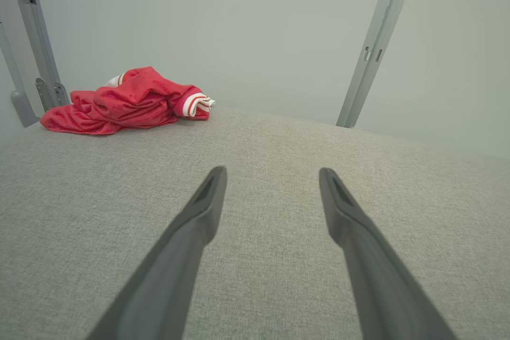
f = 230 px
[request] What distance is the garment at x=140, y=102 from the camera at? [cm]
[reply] roughly 31cm
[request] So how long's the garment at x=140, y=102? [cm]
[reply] roughly 23cm
